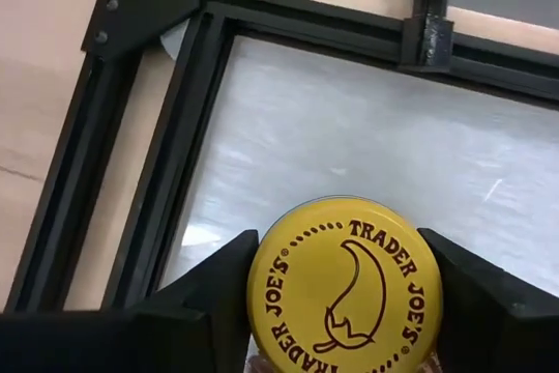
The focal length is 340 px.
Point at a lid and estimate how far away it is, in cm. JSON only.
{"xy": [346, 280], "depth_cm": 7.7}
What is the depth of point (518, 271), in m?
0.178
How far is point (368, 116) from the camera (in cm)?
19.2
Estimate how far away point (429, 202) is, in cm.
18.5
